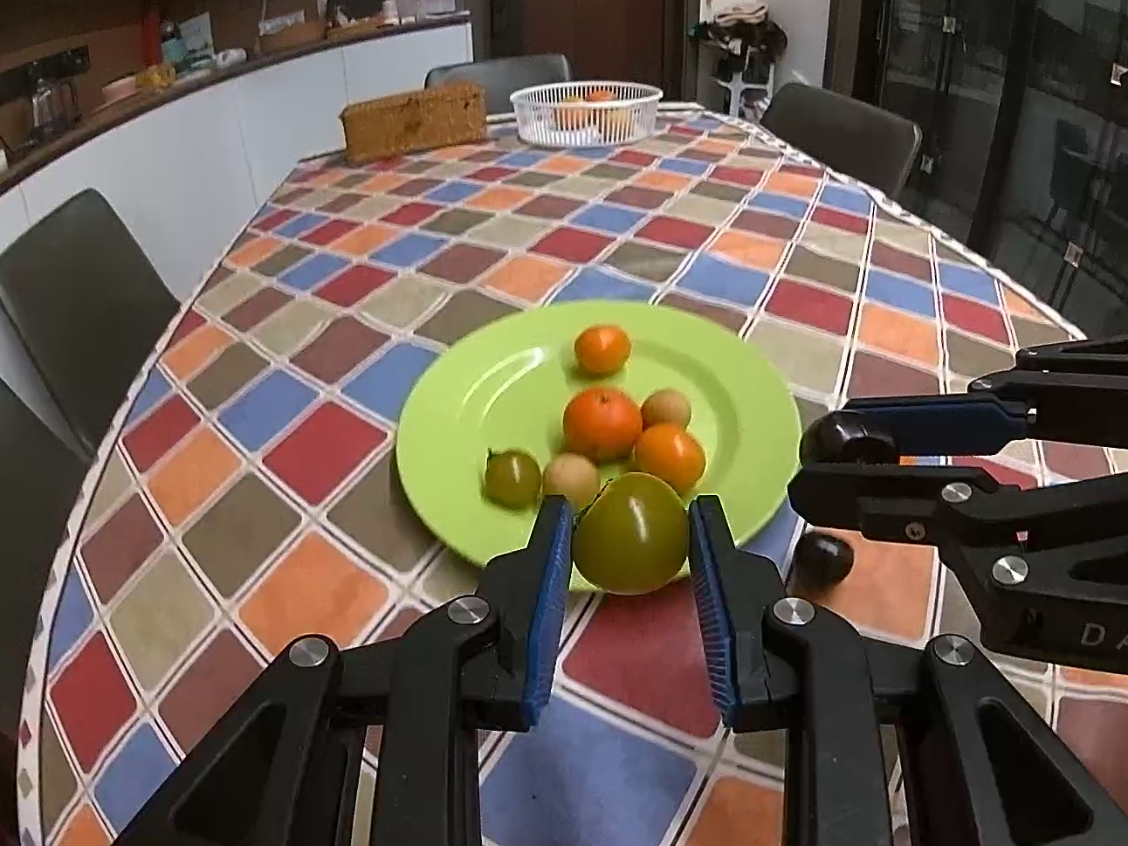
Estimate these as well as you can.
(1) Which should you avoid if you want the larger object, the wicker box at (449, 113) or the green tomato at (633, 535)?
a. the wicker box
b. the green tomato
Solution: b. the green tomato
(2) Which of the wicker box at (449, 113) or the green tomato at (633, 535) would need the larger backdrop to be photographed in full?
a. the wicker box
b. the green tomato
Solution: a. the wicker box
